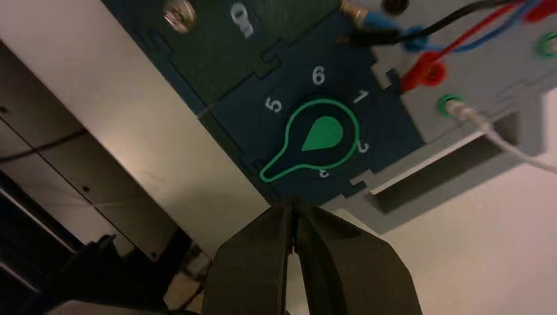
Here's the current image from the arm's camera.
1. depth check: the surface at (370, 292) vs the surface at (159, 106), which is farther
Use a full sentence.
Depth comparison of the surface at (370, 292) and the surface at (159, 106): the farther is the surface at (159, 106).
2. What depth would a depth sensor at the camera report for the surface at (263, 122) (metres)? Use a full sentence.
Relative to the camera, the surface at (263, 122) sits at a depth of 0.18 m.
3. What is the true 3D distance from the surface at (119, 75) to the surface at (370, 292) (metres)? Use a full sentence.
The surface at (370, 292) lies at a distance from the surface at (119, 75) of about 0.28 m.
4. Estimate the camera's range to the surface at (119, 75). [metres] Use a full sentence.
From where the picture was taken, the surface at (119, 75) is about 0.26 m away.
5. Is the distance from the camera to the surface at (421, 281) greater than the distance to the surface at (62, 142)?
no
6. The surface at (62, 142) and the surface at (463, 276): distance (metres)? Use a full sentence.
Taking depth into account, the surface at (62, 142) and the surface at (463, 276) are 0.56 m apart.
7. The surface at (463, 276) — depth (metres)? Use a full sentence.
Along the camera's viewing axis, the surface at (463, 276) is 0.32 m out.
